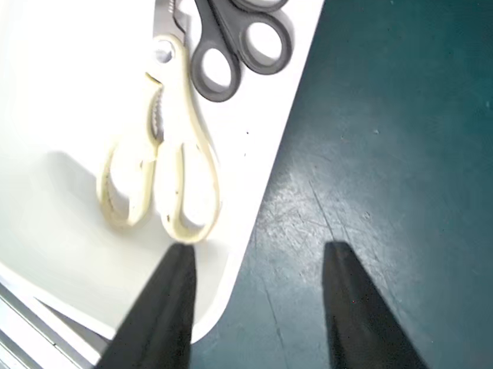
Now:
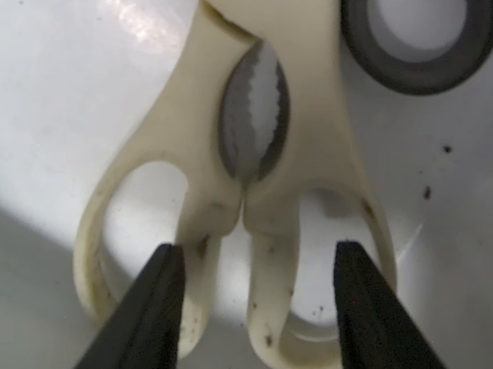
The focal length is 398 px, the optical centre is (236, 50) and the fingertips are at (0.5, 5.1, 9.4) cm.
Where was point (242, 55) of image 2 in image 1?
[158, 89]
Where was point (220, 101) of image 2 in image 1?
[150, 108]
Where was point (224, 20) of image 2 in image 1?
[151, 77]
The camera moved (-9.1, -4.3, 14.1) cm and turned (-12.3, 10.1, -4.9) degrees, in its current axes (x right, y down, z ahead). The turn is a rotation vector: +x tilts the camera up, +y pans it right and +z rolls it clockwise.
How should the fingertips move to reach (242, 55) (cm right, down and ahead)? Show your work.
Match in image 1: (158, 89)
Lens distortion: small
Corrected for the turn = (158, 89) rotated by (12.3, -10.1, 4.9) degrees = (82, -7)
Disparity in x = 82 - 242 = -160 px
Pixels from centre = 82 - 236 = -154 px
Depth = (focal length * move right - pixels from centre * move ahead) / disparity = (398 * (-9.1) - (-154) * 14.1) / (-160) = (-3621.8 - (-2171.4)) / (-160) = -1450.4 / (-160) = 9.1 cm
Right of the camera = (x - centre x) * depth / focal length = (242 - 236) * 9.1 / 398 = 0.1 cm
Down from the camera = (y - centre y) * depth / focal length = (55 - 50) * 9.1 / 398 = 0.1 cm
Offset = (right, down, depth) - fingertips = (0.1, 0.1, 9.1) - (0.5, 5.1, 9.4) = (-0.4, -5.0, -0.3) cm
Between the fingers? no
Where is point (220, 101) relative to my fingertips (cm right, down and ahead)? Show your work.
Match in image 1: (150, 108)
Lens distortion: small
Corrected for the turn = (150, 108) rotated by (12.3, -10.1, 4.9) degrees = (72, 12)
Disparity in x = 72 - 220 = -148 px
Pixels from centre = 72 - 236 = -164 px
Depth = (focal length * move right - pixels from centre * move ahead) / disparity = (398 * (-9.1) - (-164) * 14.1) / (-148) = (-3621.8 - (-2312.4)) / (-148) = -1309.4 / (-148) = 8.8 cm
Right of the camera = (x - centre x) * depth / focal length = (220 - 236) * 8.8 / 398 = -0.4 cm
Down from the camera = (y - centre y) * depth / focal length = (101 - 50) * 8.8 / 398 = 1.1 cm
Offset = (right, down, depth) - fingertips = (-0.4, 1.1, 8.8) - (0.5, 5.1, 9.4) = (-0.9, -4.0, -0.6) cm
Between the fingers? no
